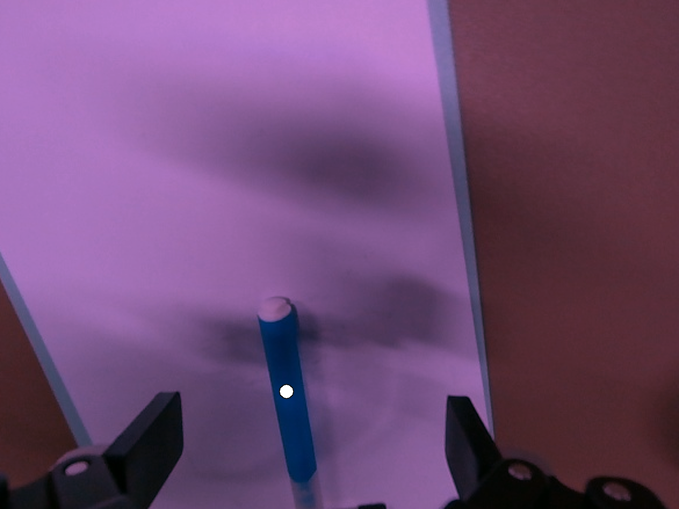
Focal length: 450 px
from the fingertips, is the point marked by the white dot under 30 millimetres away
No
